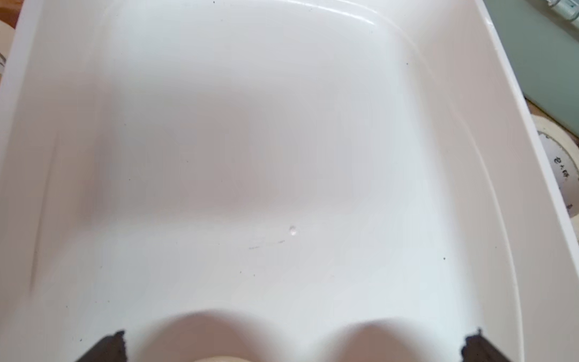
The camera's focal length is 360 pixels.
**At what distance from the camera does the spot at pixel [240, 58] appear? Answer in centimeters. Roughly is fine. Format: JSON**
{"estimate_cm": 31}

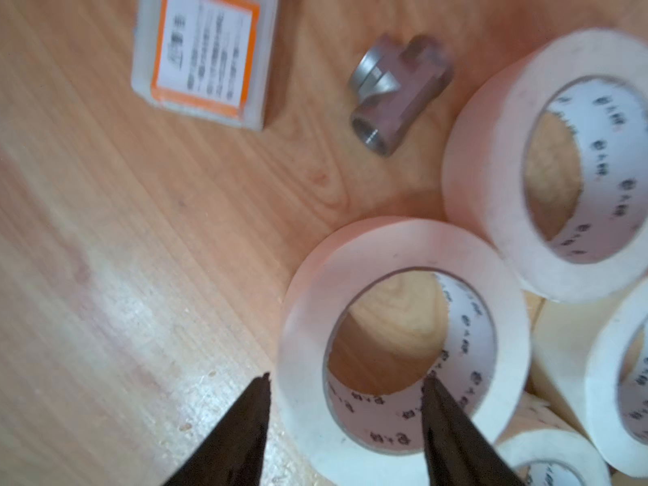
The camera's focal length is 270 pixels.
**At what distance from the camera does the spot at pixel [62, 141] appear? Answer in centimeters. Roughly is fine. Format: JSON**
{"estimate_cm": 12}

